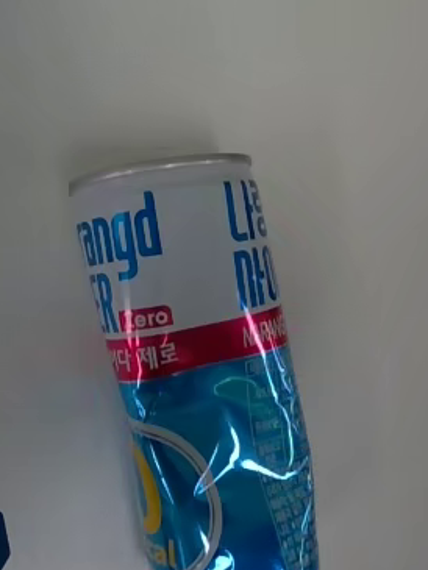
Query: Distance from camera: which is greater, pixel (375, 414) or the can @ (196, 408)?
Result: Pixel (375, 414).
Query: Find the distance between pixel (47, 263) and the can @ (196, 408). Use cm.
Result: Approximately 7.0 cm.
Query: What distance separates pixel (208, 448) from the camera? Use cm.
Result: Approximately 15.8 cm.
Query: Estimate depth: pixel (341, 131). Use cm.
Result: Approximately 22.2 cm.
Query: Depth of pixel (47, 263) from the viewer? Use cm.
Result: Approximately 19.3 cm.
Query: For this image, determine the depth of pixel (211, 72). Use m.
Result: Approximately 0.209 m.
